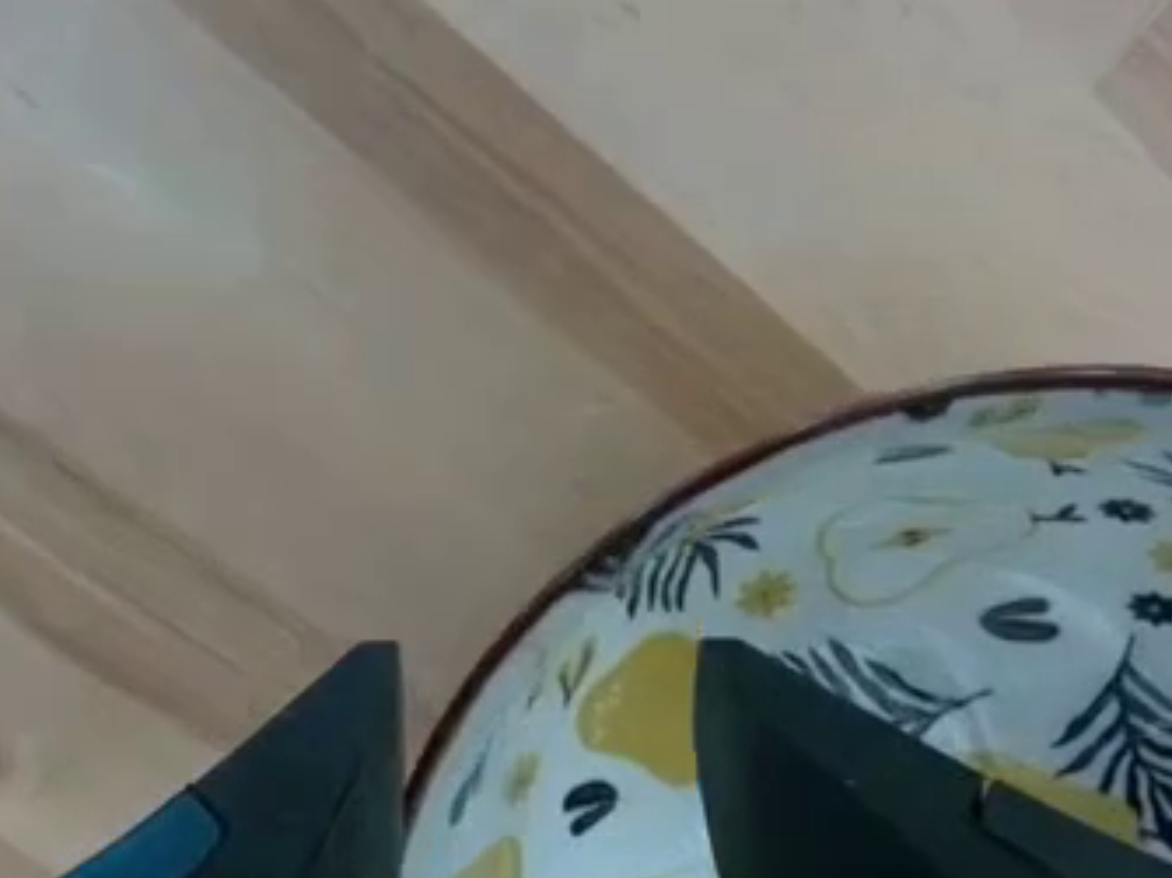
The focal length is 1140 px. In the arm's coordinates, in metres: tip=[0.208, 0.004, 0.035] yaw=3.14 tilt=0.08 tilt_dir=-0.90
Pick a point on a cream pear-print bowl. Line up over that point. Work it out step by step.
Cream pear-print bowl: at (1166, 589)
Where the gripper would land: (560, 543)
Error right in the picture ~ 0.069 m
Error up in the picture ~ 0.003 m
Picture right, in the arm's axes = (cos(yaw), sin(yaw)) = (cos(3.14), sin(3.14)) = (-1.000, 0.002)
Picture up, in the arm's axes = (-sin(yaw), cos(yaw)) = (-0.002, -1.000)
Move = error right * picture right + error up * picture up = 0.069 * (-1.000, 0.002) + 0.003 * (-0.002, -1.000) = (-0.069, -0.003) m
Goal = tip + move = (0.208, 0.004) + (-0.069, -0.003) = (0.139, 0.001) m
Distance to move = sqrt((-0.069)**2 + (-0.003)**2) = 0.069 m
Lined up already (within 0.02 m)? 0.069 >= 0.02, so no
